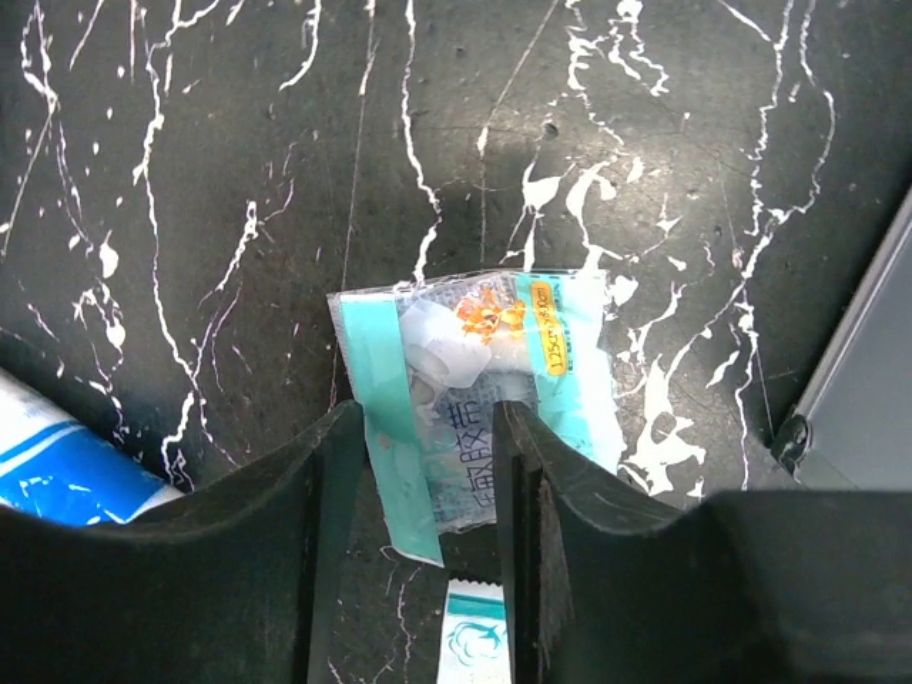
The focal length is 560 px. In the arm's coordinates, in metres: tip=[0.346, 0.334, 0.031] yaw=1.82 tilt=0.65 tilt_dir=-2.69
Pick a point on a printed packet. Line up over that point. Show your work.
Printed packet: pixel (435, 349)
Spot straight below the gripper: (426, 410)
Error right in the picture ≈ 0.002 m
Error up in the picture ≈ 0.017 m
Picture right, in the arm's axes = (cos(yaw), sin(yaw)) = (cos(1.82), sin(1.82)) = (-0.247, 0.969)
Picture up, in the arm's axes = (-sin(yaw), cos(yaw)) = (-0.969, -0.247)
Move = error right × picture right + error up × picture up = 0.002 × (-0.247, 0.969) + 0.017 × (-0.969, -0.247) = (-0.017, -0.002) m
New position = tip + move = (0.346, 0.334) + (-0.017, -0.002) = (0.329, 0.332) m
Length of the move = √((-0.017)² + (-0.002)²) = 0.017 m
Lined up before the move (within 0.02 m)? 0.017 < 0.02, so yes
